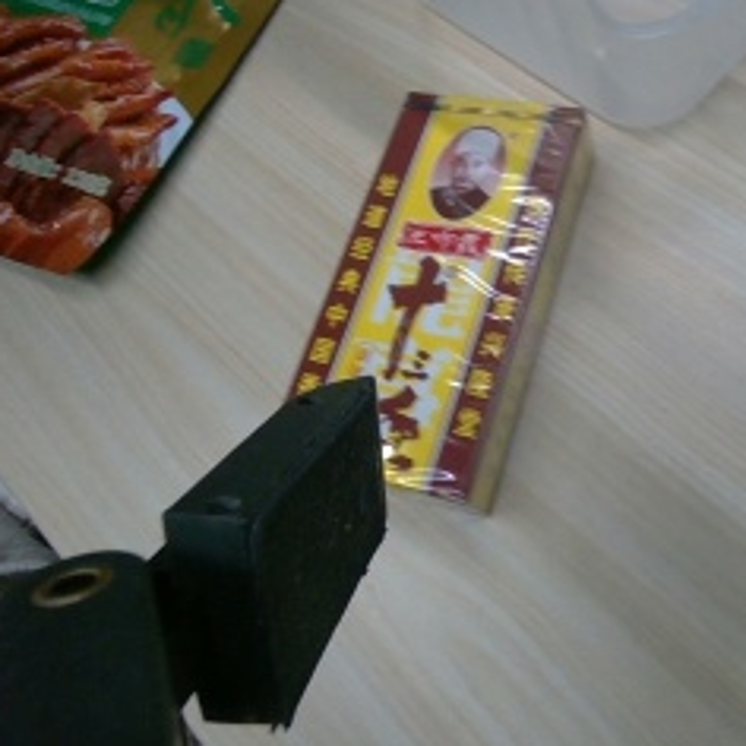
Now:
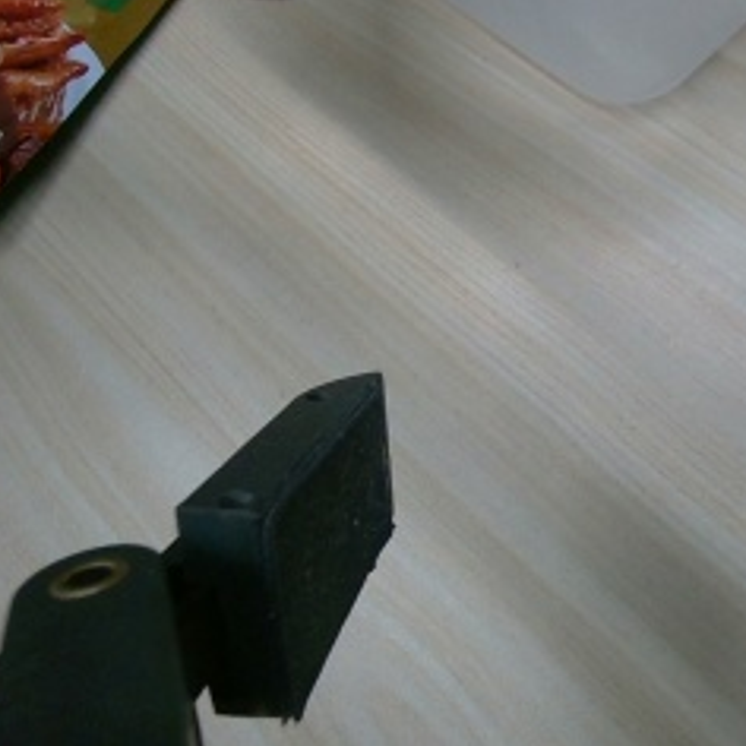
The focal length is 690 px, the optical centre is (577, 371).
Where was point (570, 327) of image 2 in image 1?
[606, 325]
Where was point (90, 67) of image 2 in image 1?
[179, 119]
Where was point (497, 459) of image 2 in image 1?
[548, 442]
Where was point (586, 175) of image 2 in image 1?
[614, 191]
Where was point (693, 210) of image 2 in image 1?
[710, 217]
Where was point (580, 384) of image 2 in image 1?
[616, 374]
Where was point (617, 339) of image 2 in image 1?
[648, 334]
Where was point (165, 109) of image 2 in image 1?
[244, 150]
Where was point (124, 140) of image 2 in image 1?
[211, 180]
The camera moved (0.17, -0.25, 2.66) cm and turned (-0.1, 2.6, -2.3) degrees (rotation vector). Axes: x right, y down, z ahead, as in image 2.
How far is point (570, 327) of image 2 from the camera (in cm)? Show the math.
In image 1: (606, 325)
Lens distortion: small
Without the rotation = (606, 325) rotated by (0.1, -2.6, 2.3) degrees = (577, 324)
Shift in x = 577 - 570 = 7 px, too small to triangulate
Depth: about 17.8 cm
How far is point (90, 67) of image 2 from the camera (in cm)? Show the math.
In image 1: (179, 119)
Lens distortion: small
Without the rotation = (179, 119) rotated by (0.1, -2.6, 2.3) degrees = (147, 94)
Shift in x = 147 - 90 = 57 px
Pixels from centre = 147 - 577 = -430 px
Depth = (focal length * move right - pixels from centre * move ahead) / shift = (690 * 0.17 - (-430) * 2.66) / 57 = (117.3 - (-1143.8)) / 57 = 1261.1 / 57 = 22.1 cm
